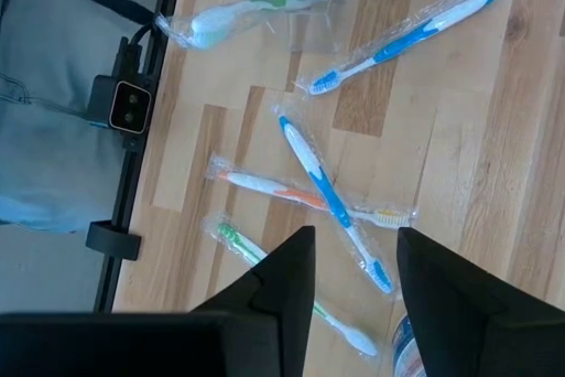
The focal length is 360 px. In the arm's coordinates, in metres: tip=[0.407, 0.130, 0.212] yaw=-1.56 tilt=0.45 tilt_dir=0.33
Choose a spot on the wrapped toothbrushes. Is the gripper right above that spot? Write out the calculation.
Wrapped toothbrushes: pixel (325, 190)
Going straight down, the gripper lands at: (371, 215)
Error right in the image ≈ -0.041 m
Error up in the image ≈ 0.023 m
Image right, in the arm's axes = (cos(yaw), sin(yaw)) = (cos(-1.56), sin(-1.56)) = (0.011, -1.000)
Image up, in the arm's axes = (-sin(yaw), cos(yaw)) = (1.000, 0.011)
Move = error right * image right + error up * image up = -0.041 * (0.011, -1.000) + 0.023 * (1.000, 0.011) = (0.023, 0.041) m
Goal = tip + move = (0.407, 0.130) + (0.023, 0.041) = (0.430, 0.171) m
Distance to move = sqrt(0.023^2 + 0.041^2) = 0.047 m
Lined up (within 0.02 m)? 0.047 >= 0.02, so no
